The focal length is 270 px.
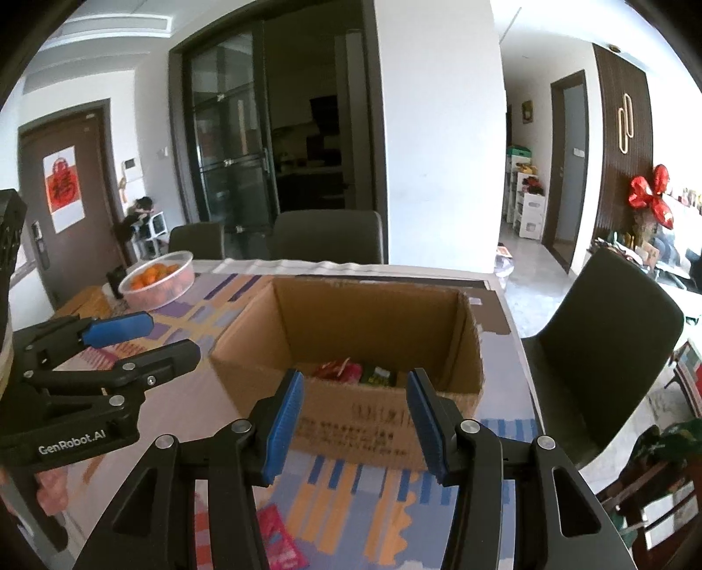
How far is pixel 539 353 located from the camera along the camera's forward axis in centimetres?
65.8

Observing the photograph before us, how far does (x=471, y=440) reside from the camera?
2.65 inches

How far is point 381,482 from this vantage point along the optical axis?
0.244 metres

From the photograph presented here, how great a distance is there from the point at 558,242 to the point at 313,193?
10.650 feet

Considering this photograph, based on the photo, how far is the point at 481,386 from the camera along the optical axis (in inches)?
6.63

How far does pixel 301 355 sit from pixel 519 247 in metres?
3.125

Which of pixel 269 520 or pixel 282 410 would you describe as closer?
pixel 282 410

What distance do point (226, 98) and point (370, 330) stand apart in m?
1.892

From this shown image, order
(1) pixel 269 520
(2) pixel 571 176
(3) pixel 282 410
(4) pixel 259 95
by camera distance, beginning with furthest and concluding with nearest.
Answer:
1. (2) pixel 571 176
2. (4) pixel 259 95
3. (1) pixel 269 520
4. (3) pixel 282 410

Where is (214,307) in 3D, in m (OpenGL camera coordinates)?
(-0.328, -0.012, -0.572)

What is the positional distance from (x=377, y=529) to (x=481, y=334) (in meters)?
0.353

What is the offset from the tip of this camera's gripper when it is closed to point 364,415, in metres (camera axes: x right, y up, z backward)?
(0.006, -0.052, -0.067)

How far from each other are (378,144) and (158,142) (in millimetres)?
1732

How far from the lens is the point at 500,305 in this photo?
0.506 meters

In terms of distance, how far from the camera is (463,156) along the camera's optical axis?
108.9 centimetres

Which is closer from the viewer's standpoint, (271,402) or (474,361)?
(271,402)

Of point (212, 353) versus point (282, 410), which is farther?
point (212, 353)

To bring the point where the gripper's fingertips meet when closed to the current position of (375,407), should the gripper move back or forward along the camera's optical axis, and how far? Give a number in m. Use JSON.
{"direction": "forward", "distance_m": 0.058}

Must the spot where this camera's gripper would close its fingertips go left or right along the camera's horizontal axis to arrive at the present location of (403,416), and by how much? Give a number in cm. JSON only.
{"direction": "right", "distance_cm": 3.5}

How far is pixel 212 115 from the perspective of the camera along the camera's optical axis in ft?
4.441

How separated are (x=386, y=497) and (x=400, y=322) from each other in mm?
201

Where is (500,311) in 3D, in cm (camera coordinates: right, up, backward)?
(29.2, -2.0, -48.7)

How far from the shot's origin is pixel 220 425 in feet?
1.008

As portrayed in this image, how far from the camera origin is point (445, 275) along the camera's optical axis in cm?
63.2

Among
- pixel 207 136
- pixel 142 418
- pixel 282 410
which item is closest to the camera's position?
pixel 282 410

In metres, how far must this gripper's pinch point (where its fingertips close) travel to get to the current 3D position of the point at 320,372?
0.220

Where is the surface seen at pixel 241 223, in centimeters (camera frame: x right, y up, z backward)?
(-82.8, 57.4, -179.5)
